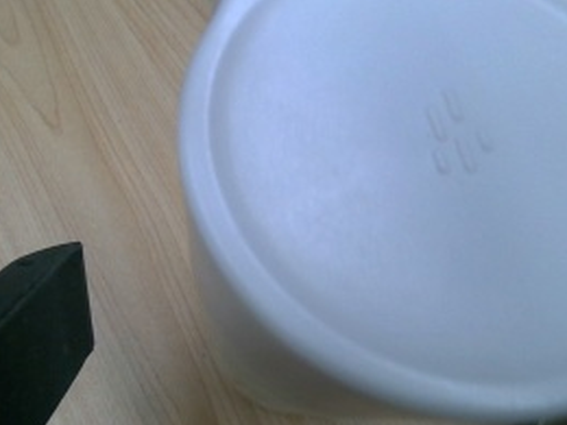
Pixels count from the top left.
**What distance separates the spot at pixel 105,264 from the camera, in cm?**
18.9 cm.

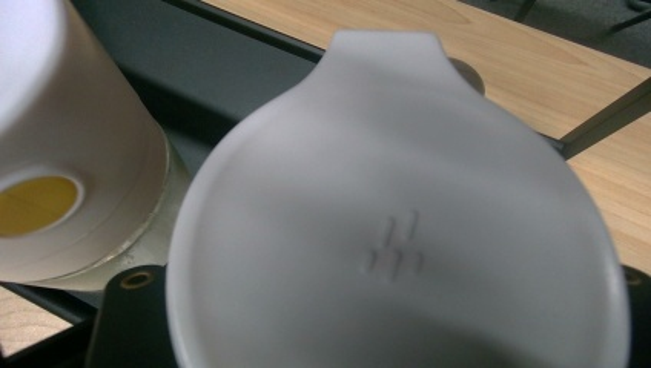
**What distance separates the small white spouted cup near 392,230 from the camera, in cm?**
6.5 cm.

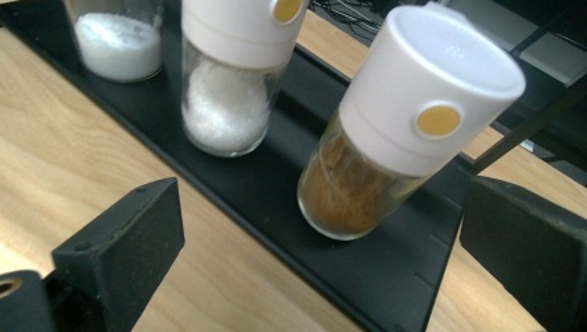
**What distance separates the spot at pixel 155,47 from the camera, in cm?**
25.3 cm.

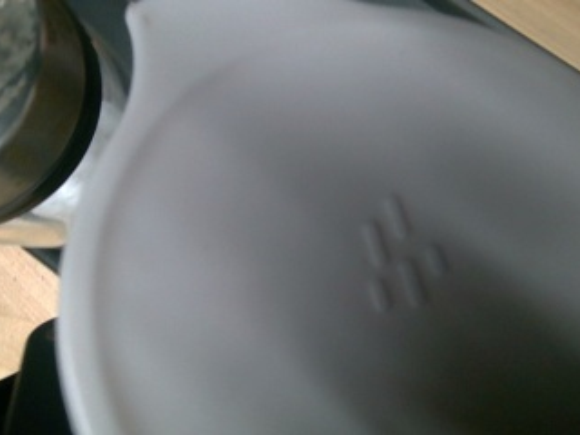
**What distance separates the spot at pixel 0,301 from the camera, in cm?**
21.5 cm.

